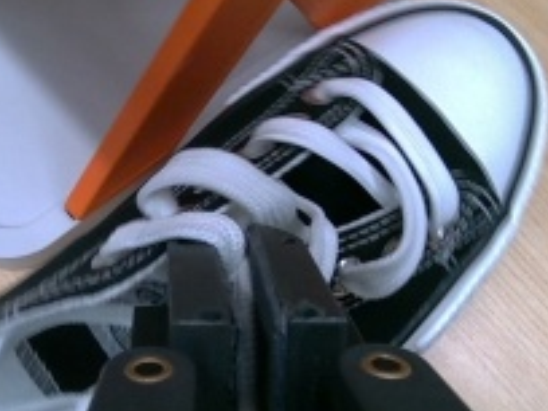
> is the surface at (283, 20) further away than 50 cm from cam
1) Yes
2) No
2
> Who's farther from the camera here, the surface at (380, 388) or the surface at (181, 111)?
1) the surface at (380, 388)
2) the surface at (181, 111)
2
> The black canvas sneaker near (404, 162): more than 7 cm from the lens or not?
1) No
2) Yes
2
> Looking at this photo, what's the depth of the surface at (412, 299)?
1) 22.9 cm
2) 15.5 cm
2
> What's the distance from my viewpoint to the surface at (189, 25)?
1) 8.1 cm
2) 22.1 cm
3) 13.3 cm
3
